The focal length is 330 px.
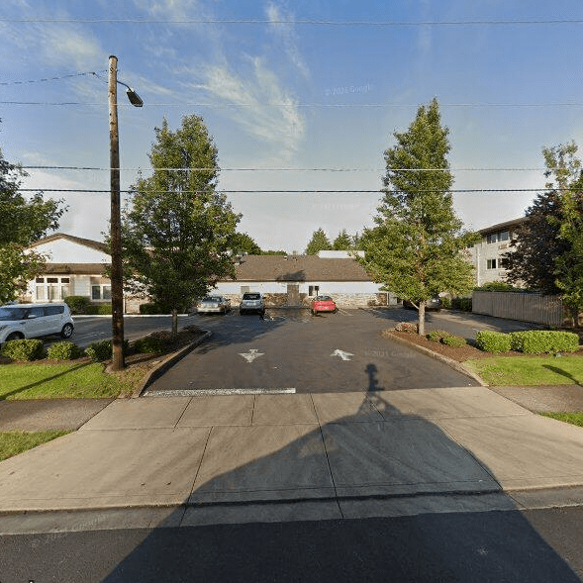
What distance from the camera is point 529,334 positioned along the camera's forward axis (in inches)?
454

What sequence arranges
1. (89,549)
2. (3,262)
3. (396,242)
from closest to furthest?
(89,549) < (3,262) < (396,242)

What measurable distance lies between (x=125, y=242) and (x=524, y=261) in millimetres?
20524

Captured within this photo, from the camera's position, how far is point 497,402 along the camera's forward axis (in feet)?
24.6

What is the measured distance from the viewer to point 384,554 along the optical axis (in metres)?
3.40

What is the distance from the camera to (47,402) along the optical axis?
7.66 meters

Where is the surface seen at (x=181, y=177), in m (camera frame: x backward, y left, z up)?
(-13.41, 4.45, 4.63)

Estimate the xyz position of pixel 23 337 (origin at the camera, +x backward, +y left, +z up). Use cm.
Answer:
(-1441, 1145, -193)

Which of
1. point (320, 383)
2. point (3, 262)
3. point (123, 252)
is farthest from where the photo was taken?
point (123, 252)

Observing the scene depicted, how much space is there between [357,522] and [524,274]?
19.7 metres

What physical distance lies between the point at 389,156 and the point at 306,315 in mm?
15191

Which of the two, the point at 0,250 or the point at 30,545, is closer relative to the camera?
the point at 30,545

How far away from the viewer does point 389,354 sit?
12136mm

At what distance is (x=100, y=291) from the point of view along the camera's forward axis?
29948 millimetres

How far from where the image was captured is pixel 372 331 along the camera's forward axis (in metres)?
18.3

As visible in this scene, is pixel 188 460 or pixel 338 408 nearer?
pixel 188 460

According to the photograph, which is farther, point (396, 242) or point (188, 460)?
point (396, 242)

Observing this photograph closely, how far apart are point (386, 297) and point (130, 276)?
29572 millimetres

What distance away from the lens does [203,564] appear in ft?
10.9

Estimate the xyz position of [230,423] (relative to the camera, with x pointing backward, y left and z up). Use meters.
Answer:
(-6.55, 1.20, -2.57)

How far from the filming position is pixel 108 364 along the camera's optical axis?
1017 centimetres

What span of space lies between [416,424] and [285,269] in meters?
32.7

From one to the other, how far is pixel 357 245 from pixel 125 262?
10.2 meters
